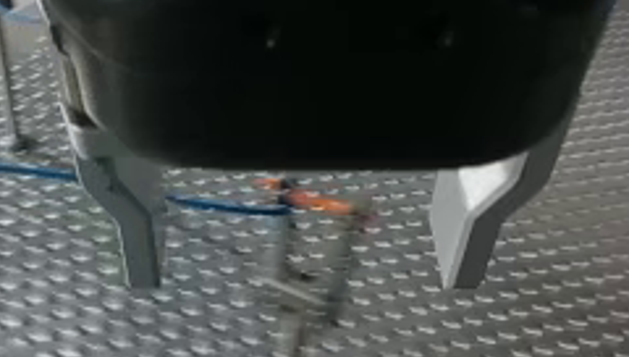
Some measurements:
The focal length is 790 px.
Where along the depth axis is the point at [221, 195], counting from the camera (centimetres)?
The depth is 52.6 centimetres.
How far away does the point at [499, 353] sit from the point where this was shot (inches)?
Estimated at 17.5 inches.
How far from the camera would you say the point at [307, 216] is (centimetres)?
It's roughly 51.4 centimetres from the lens.
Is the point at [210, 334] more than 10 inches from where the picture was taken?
yes
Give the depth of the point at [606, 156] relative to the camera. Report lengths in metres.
Around 0.591 metres.
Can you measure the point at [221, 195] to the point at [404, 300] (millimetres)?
roughly 142 millimetres
